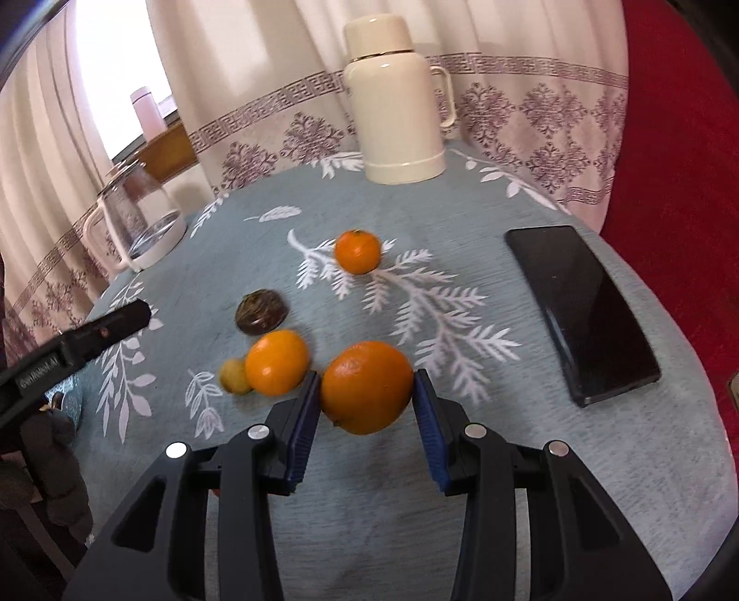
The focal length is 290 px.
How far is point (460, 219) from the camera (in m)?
0.265
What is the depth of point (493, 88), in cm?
49.0
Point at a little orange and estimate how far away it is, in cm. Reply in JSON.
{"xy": [368, 383], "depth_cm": 10.3}
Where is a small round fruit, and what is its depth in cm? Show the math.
Position in the image: (278, 362)
Edges: (261, 337), (293, 388)
Apparent size = sqrt((293 - 261)**2 + (388 - 337)**2) = 60 px
Actual size ~ 3.7 cm
Depth = focal length * actual size / apparent size = 290 * 3.7 / 60 = 17.9 cm
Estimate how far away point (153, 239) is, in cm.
41.5
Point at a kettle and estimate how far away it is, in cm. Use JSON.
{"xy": [386, 78], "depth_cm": 26.3}
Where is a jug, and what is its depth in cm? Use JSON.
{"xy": [147, 226], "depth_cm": 42.0}
